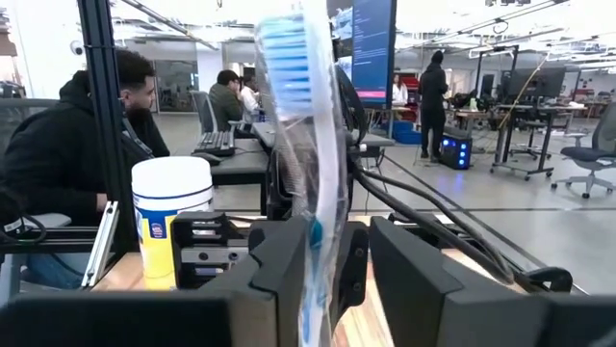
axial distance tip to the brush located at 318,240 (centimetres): 0.6
